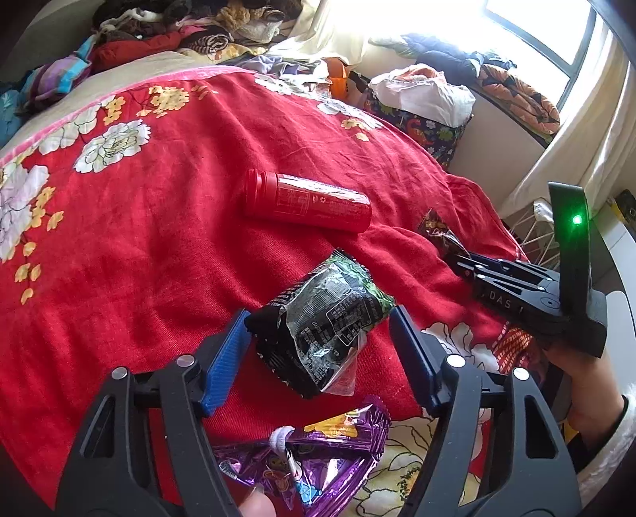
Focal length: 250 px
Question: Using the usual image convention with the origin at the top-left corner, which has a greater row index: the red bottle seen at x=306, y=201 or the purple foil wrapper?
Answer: the purple foil wrapper

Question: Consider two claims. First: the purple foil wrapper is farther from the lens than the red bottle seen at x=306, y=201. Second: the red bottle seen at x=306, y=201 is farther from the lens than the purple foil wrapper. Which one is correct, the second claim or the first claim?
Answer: the second claim

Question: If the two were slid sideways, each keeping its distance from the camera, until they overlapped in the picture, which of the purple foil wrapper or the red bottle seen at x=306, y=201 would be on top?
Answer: the purple foil wrapper

